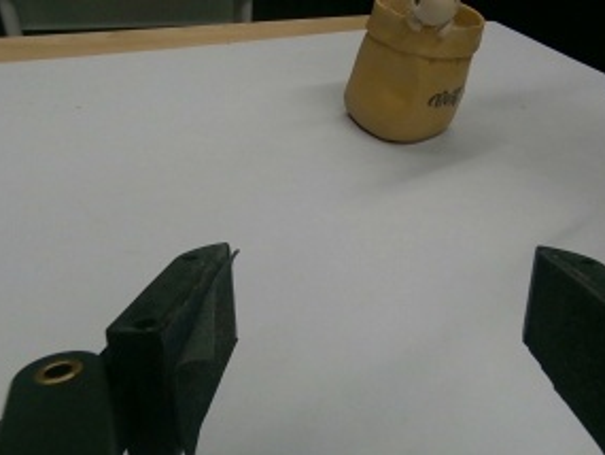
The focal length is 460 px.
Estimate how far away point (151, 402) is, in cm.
6.9
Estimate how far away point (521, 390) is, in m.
0.189
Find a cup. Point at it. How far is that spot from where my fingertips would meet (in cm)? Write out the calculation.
Where the fingertips would meet: at (375, 286), depth ≈ 11.4 cm
Cup: at (410, 81), depth ≈ 29.1 cm
Forward = object depth − fingertip depth = 29.1 − 11.4 = 17.7 cm
Right of the fingertips ≈ 3.8 cm
Down from the fingertips ≈ -11.7 cm
Straight-line distance = √(forward² + right² + down²) = √(17.7² + 3.8² + (-11.7)²) = 21.6 cm
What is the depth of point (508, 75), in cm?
46.7
